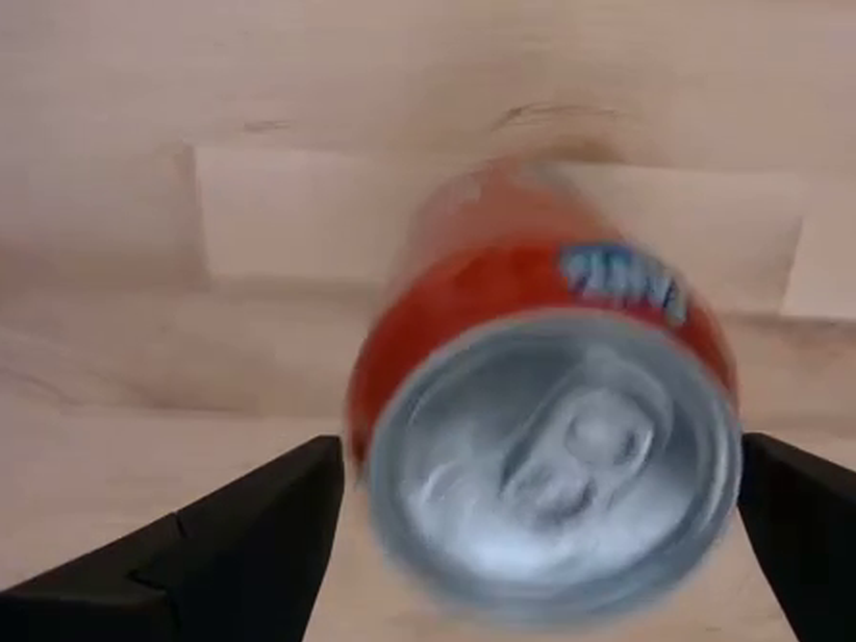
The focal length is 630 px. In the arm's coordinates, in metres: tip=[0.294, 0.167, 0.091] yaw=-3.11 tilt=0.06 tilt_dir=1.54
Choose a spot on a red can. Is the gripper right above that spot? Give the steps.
Red can: pixel (539, 483)
Where the gripper would land: (546, 457)
Offset right in the image ≈ -0.003 m
Offset up in the image ≈ 0.009 m (measured in the arm's xy plane; from this camera angle, the point appears below the landing spot)
Image right, in the arm's axes = (cos(yaw), sin(yaw)) = (cos(-3.11), sin(-3.11)) = (-1.000, -0.032)
Image up, in the arm's axes = (-sin(yaw), cos(yaw)) = (0.032, -1.000)
Move = offset right × image right + offset up × image up = -0.003 × (-1.000, -0.032) + 0.009 × (0.032, -1.000) = (0.003, -0.009) m
Target = tip + move = (0.294, 0.167) + (0.003, -0.009) = (0.297, 0.158) m
Length of the move = √(0.003² + (-0.009)²) = 0.009 m
Lined up (within 0.02 m)? 0.009 < 0.02, so yes
